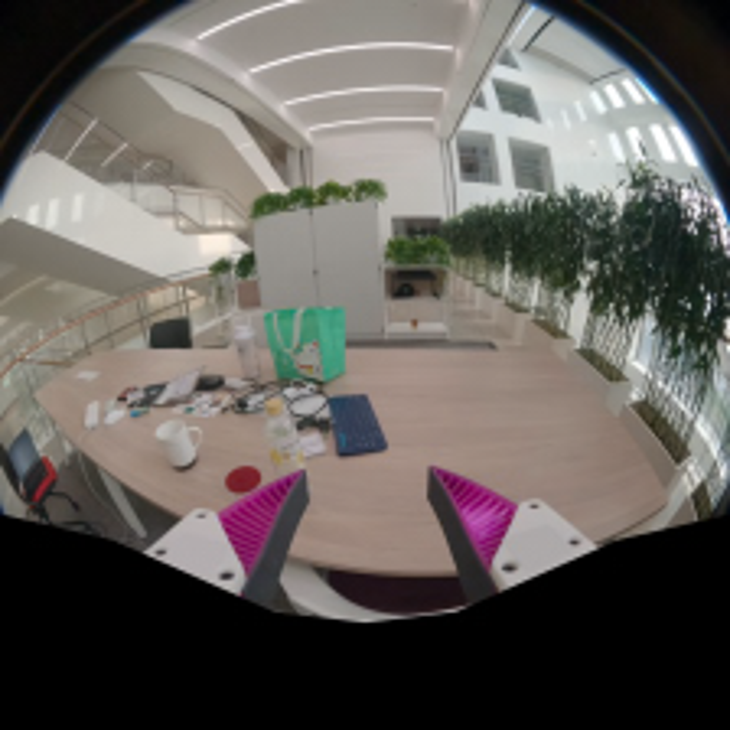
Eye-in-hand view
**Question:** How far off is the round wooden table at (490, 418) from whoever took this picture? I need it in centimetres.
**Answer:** Looks like 73.4 centimetres.

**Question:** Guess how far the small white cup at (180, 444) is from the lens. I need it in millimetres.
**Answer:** Roughly 561 millimetres from the viewpoint.

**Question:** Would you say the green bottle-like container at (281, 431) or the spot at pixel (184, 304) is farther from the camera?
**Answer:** The spot at pixel (184, 304).

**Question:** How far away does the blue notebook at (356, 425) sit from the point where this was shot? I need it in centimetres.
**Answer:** It's about 74.6 centimetres away.

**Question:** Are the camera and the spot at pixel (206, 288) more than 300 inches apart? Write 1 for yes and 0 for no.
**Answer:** 0

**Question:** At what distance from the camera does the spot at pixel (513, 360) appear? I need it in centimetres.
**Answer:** It's 109.4 centimetres away.

